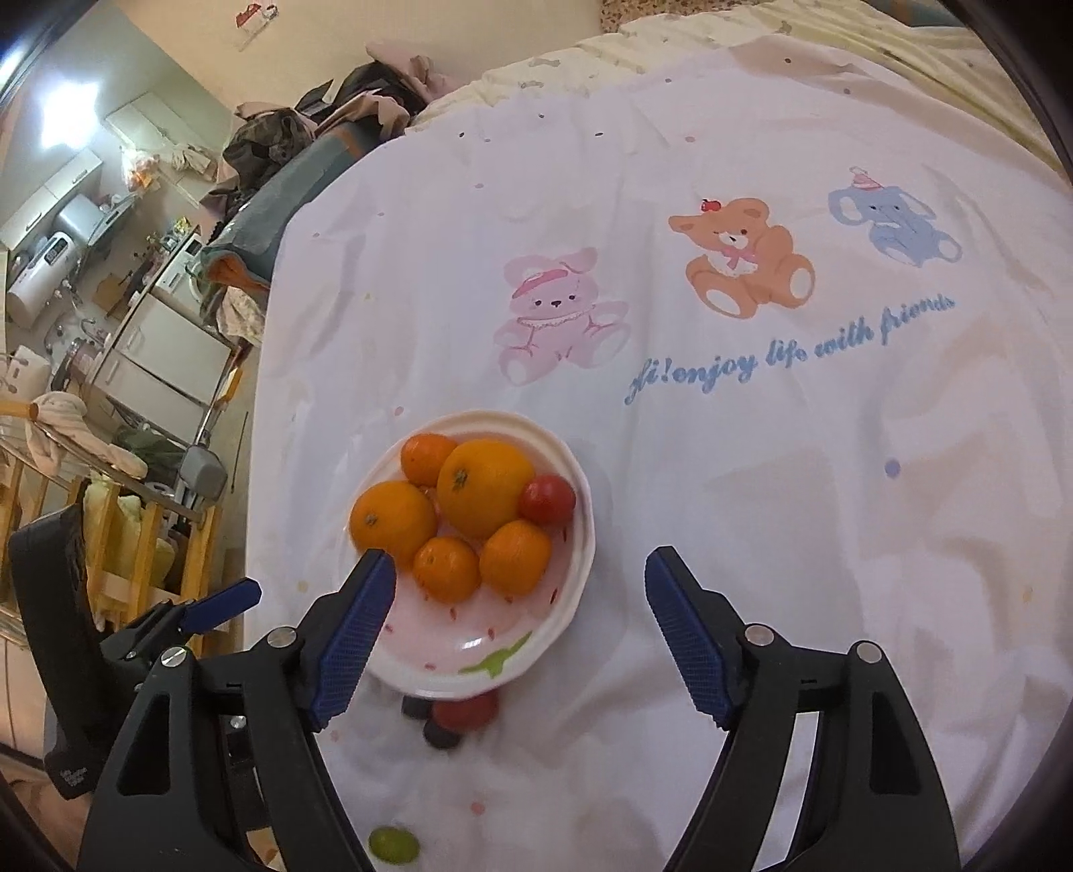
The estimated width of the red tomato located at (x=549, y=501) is 3 centimeters.
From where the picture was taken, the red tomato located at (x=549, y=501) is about 22 centimeters away.
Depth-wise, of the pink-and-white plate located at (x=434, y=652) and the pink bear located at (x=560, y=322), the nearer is the pink-and-white plate.
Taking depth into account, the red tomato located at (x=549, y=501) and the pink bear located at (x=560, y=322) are 16 centimeters apart.
